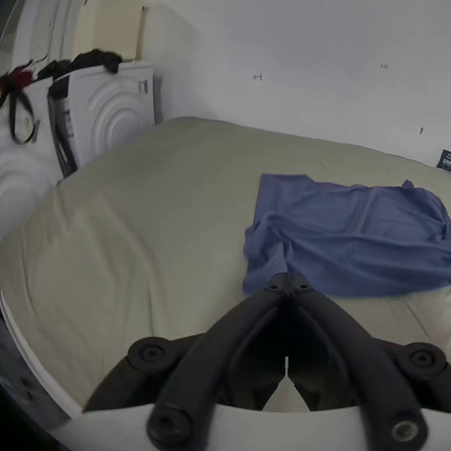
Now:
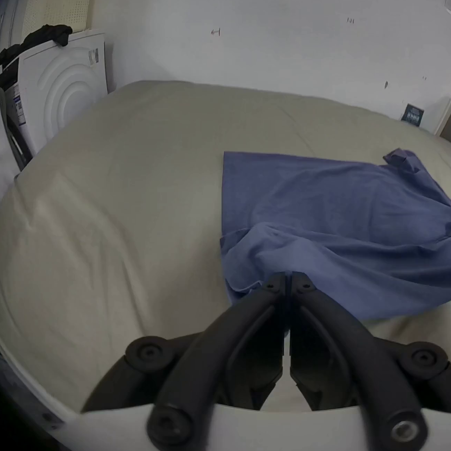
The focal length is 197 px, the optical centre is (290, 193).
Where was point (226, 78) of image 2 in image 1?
[267, 123]
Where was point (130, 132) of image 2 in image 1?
[173, 167]
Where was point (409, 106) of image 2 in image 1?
[445, 151]
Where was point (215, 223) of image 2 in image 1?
[238, 267]
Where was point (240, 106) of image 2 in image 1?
[278, 153]
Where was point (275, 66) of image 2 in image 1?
[314, 113]
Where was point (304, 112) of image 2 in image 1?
[339, 162]
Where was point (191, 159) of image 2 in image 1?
[226, 203]
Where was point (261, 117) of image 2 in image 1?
[296, 166]
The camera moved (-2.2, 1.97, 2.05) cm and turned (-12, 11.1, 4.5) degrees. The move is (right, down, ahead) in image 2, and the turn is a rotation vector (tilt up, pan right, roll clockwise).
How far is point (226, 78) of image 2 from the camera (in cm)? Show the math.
Match in image 1: (267, 123)
Lens distortion: too large to triangulate
Depth ≈ 86.2 cm
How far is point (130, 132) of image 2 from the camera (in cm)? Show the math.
Match in image 1: (173, 167)
Lens distortion: too large to triangulate
Depth ≈ 37.1 cm
